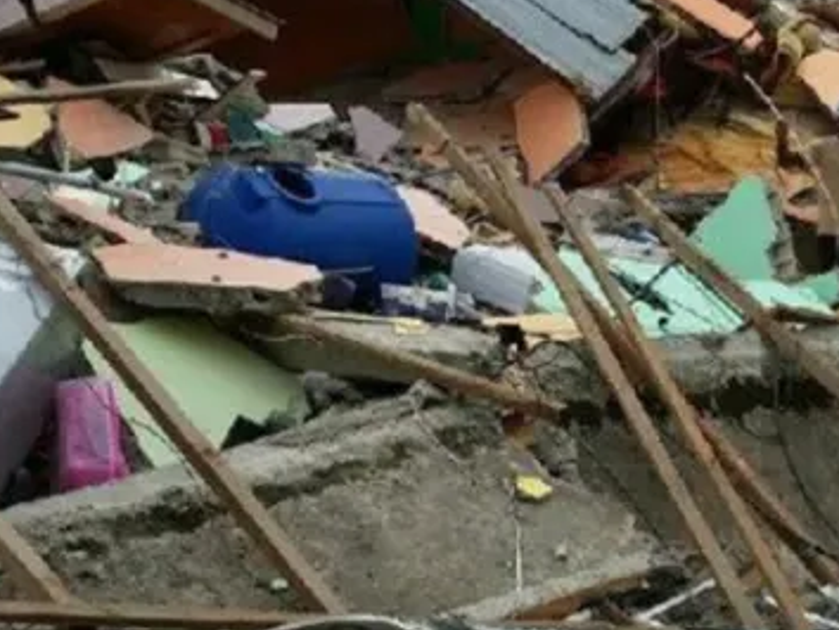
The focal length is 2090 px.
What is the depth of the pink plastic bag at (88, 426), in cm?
641.8
